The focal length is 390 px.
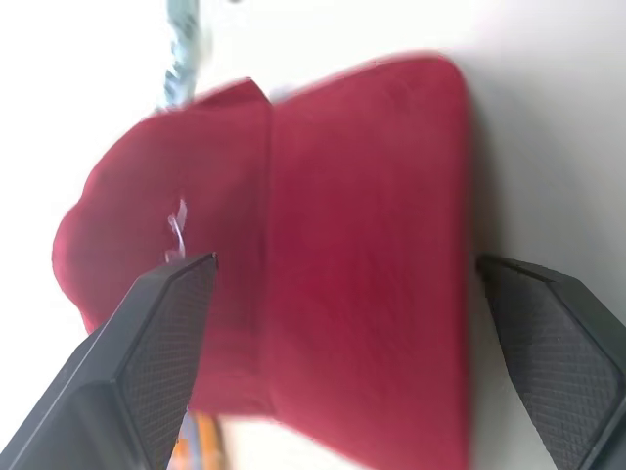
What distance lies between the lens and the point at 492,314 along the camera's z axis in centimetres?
9.5

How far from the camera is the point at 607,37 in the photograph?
0.090 metres

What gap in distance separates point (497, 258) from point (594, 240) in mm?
21

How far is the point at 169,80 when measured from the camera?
425mm

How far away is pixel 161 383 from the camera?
0.067 meters

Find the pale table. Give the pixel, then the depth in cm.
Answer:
[548,117], 9.9 cm

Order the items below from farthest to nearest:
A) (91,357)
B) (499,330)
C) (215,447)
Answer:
1. (215,447)
2. (499,330)
3. (91,357)

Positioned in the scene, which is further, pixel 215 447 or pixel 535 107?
pixel 215 447

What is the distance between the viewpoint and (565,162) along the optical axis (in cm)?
9.5

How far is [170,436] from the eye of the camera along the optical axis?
70mm

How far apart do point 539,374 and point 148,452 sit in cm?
7.3

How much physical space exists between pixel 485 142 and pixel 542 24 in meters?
0.034

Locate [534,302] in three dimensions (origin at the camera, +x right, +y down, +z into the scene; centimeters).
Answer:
(4.5, 1.3, 7.7)

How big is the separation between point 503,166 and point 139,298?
0.309 feet

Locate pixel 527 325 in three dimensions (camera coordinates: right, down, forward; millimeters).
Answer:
(45, 18, 79)

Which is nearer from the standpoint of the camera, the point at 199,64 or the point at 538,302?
the point at 538,302

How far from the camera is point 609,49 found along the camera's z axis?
0.090 meters

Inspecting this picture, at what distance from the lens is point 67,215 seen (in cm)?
15.8
